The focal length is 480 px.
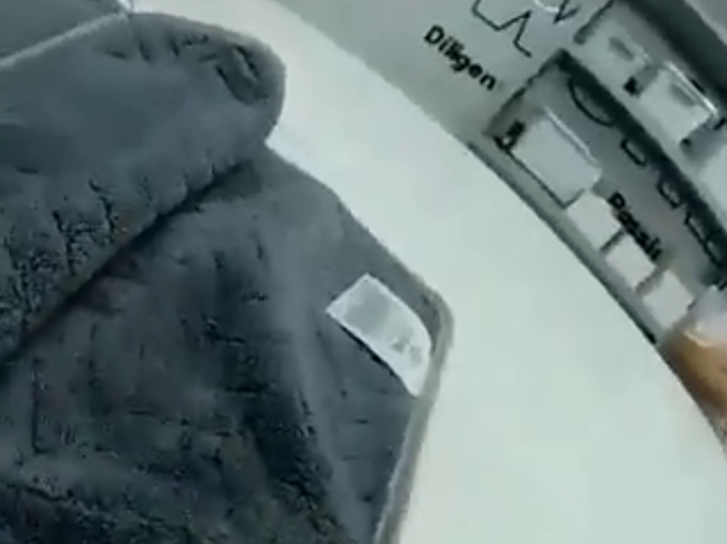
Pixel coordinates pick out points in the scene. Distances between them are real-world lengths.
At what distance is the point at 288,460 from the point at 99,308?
0.070 m

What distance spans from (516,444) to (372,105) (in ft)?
1.634

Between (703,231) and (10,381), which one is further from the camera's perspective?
(703,231)

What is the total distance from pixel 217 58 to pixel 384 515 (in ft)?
0.680

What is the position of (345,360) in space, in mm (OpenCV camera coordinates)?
(-7, 32, 172)

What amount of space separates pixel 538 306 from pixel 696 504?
29.8 centimetres

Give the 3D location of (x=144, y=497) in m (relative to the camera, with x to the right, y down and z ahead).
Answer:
(-0.051, 0.050, 0.094)

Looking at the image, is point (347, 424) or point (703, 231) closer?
point (347, 424)

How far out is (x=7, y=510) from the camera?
0.235ft

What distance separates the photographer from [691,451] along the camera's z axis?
53.1cm

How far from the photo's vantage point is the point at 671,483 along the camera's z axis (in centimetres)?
37.0

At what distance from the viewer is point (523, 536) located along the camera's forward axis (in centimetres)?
17.6

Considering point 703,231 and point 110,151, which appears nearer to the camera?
point 110,151

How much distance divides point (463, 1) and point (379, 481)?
8.656 feet

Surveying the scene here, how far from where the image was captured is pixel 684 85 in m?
1.499

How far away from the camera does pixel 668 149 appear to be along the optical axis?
5.304 ft

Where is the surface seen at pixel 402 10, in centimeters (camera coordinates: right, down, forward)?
(20.1, -142.4, 232.4)

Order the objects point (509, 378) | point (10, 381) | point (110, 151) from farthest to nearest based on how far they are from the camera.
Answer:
1. point (509, 378)
2. point (110, 151)
3. point (10, 381)

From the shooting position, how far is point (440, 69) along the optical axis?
240.2cm

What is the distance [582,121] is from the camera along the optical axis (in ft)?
7.382

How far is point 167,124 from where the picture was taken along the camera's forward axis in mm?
163

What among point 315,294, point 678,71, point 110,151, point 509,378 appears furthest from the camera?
point 678,71

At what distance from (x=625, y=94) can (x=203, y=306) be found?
196.8 centimetres
